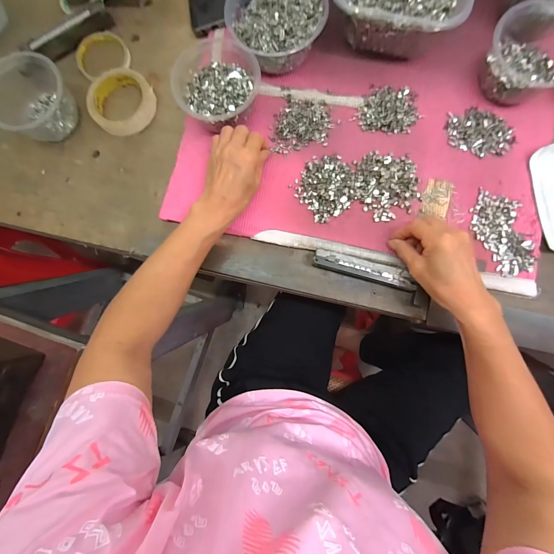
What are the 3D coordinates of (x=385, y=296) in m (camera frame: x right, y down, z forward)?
(0.153, 0.027, 0.386)

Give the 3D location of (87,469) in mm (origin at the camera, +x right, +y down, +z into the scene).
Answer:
(-137, 139, 198)

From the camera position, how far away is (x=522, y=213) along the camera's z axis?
37.3 cm

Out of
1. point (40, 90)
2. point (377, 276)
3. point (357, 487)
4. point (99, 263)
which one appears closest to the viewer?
point (357, 487)

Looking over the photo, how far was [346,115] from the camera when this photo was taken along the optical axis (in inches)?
15.83

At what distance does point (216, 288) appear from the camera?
104.9 centimetres

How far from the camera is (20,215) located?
0.420 metres

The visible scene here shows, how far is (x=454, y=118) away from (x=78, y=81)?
1.899 feet

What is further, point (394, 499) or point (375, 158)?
point (375, 158)

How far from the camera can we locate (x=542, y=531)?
0.255 m

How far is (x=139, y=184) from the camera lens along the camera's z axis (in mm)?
415

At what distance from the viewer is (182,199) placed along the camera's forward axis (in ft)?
1.305

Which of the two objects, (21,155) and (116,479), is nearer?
(116,479)

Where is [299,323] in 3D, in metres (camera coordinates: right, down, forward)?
(0.048, 0.101, 0.596)

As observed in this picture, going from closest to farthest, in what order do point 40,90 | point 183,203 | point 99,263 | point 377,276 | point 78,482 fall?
point 78,482 < point 377,276 < point 183,203 < point 40,90 < point 99,263

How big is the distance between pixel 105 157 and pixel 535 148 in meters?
0.625

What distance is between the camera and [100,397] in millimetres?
250

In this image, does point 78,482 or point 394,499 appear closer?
point 78,482

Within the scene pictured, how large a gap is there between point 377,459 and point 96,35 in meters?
0.810

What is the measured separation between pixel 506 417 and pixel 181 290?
39.1 cm

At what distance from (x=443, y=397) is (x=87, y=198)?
2.330 feet

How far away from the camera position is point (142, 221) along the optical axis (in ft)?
1.332

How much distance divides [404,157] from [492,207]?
13.6 centimetres
